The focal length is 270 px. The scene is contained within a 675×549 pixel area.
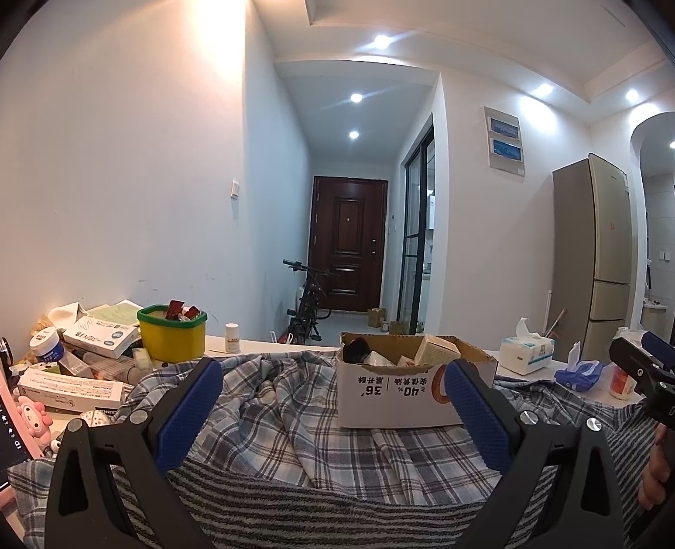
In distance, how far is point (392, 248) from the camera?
3.763 meters

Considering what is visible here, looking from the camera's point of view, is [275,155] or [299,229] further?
[299,229]

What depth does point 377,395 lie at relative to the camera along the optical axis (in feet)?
0.978

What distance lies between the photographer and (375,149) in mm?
3463

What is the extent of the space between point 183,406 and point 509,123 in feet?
7.440

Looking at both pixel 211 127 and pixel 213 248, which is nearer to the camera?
pixel 211 127

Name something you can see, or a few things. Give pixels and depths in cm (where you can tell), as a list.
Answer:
- yellow tub [173, 336]: 40.6 cm
- white jar [46, 345]
- striped cloth [334, 511]: 13.1 cm
- small bottle [233, 337]: 53.2 cm
- plaid shirt [291, 424]: 27.6 cm
- cardboard box [400, 402]: 29.8 cm

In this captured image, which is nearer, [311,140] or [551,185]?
[551,185]

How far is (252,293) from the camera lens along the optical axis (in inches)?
71.09

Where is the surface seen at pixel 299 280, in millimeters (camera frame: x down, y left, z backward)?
(83, 516, -3674)

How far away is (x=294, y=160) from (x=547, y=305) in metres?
2.779

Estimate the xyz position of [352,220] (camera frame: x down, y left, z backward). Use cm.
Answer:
(-86.8, -23.9, -425.0)

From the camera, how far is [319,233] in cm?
427.4

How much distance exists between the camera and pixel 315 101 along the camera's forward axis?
7.442 ft

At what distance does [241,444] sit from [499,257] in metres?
1.804

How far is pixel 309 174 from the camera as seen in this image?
3718 millimetres

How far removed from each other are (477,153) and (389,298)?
8.232 feet

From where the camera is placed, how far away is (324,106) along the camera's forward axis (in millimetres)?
2376
